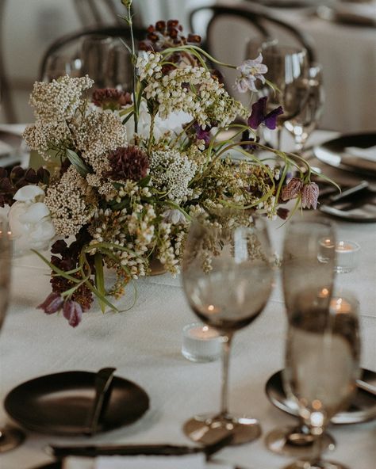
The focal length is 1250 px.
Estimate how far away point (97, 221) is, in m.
1.44
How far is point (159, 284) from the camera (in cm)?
153.4
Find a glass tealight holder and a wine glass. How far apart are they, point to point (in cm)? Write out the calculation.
Glass tealight holder: pixel (201, 343), depth: about 130.9 cm
Wine glass: pixel (320, 287), depth: about 127.8 cm
Gap across the image: about 13.5 cm
Depth gap = 130.9 - 127.8 = 3.1 cm
Straight-line distance = sqrt(gap across the image^2 + depth gap^2) = sqrt(13.5^2 + 3.1^2) = 13.9 cm
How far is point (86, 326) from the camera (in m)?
1.40
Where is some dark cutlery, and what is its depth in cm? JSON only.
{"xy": [136, 450], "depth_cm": 108.1}
